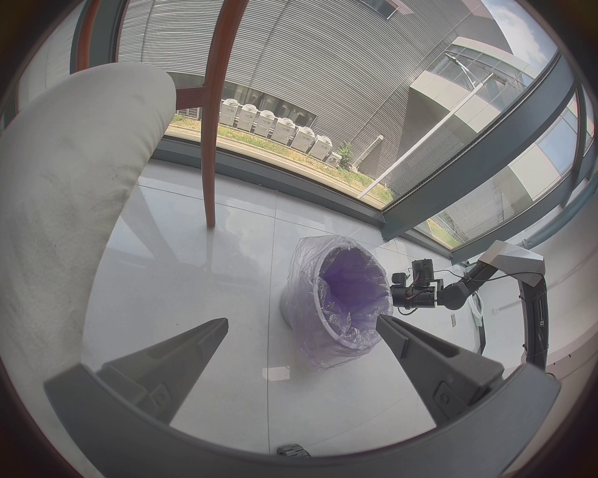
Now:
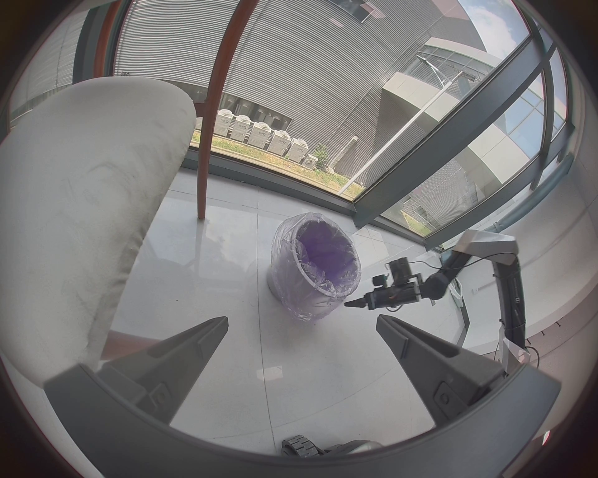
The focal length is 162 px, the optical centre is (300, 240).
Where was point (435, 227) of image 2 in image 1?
[463, 240]
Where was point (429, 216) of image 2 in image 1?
[456, 226]
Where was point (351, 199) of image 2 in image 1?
[379, 207]
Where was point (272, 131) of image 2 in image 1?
[296, 127]
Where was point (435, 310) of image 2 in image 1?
[455, 330]
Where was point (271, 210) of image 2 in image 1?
[291, 220]
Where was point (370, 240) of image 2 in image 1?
[397, 255]
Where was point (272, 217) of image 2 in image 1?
[291, 228]
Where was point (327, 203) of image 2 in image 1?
[354, 211]
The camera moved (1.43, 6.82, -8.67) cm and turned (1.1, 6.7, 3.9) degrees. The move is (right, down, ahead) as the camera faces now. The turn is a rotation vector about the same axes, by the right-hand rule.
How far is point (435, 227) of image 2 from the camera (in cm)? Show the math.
Same point in image 1: (463, 240)
Lens distortion: too large to triangulate
Depth by eye ≈ 152.1 cm
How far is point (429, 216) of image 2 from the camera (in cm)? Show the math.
Same point in image 1: (456, 226)
Lens distortion: too large to triangulate
Depth by eye ≈ 130.2 cm
